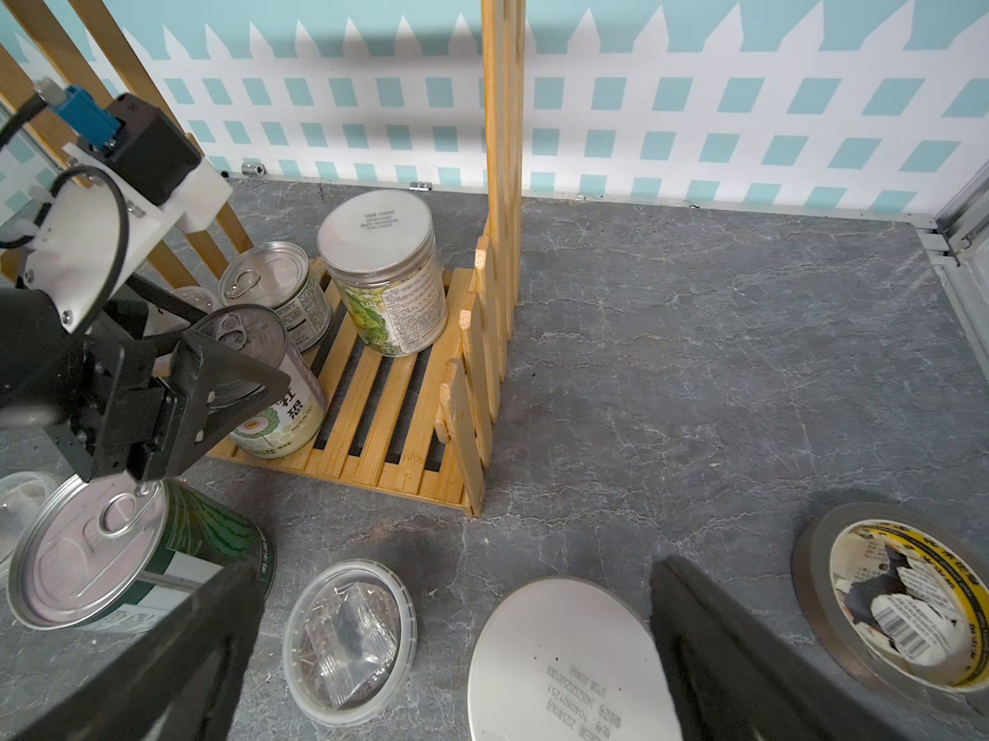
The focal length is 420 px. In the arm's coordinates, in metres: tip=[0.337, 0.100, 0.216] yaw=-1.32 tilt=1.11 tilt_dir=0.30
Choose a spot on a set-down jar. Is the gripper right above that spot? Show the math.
Set-down jar: pixel (564, 661)
Spot straight below the gripper: (481, 642)
Gap right in the image ≈ 0.035 m
Gap up in the image ≈ -0.006 m
Image right, in the arm's axes = (cos(yaw), sin(yaw)) = (cos(-1.32), sin(-1.32)) = (0.248, -0.969)
Image up, in the arm's axes = (-sin(yaw), cos(yaw)) = (0.969, 0.248)
Move = gap right × image right + gap up × image up = 0.035 × (0.248, -0.969) + (-0.006) × (0.969, 0.248) = (0.003, -0.035) m
New position = tip + move = (0.337, 0.100) + (0.003, -0.035) = (0.340, 0.065) m
Length of the move = √(0.003² + (-0.035)²) = 0.035 m
Lined up (within 0.02 m)? 0.035 ≥ 0.02, so no
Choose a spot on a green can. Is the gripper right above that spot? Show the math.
Green can: pixel (93, 551)
Spot straight below the gripper: (481, 642)
Gap right in the image ≈ -0.188 m
Gap up in the image ≈ 0.034 m
Image right, in the arm's axes = (cos(yaw), sin(yaw)) = (cos(-1.32), sin(-1.32)) = (0.248, -0.969)
Image up, in the arm's axes = (-sin(yaw), cos(yaw)) = (0.969, 0.248)
Move = gap right × image right + gap up × image up = -0.188 × (0.248, -0.969) + 0.034 × (0.969, 0.248) = (-0.014, 0.191) m
New position = tip + move = (0.337, 0.100) + (-0.014, 0.191) = (0.323, 0.291) m
Length of the move = √((-0.014)² + 0.191²) = 0.192 m
Lined up (within 0.02 m)? 0.192 ≥ 0.02, so no
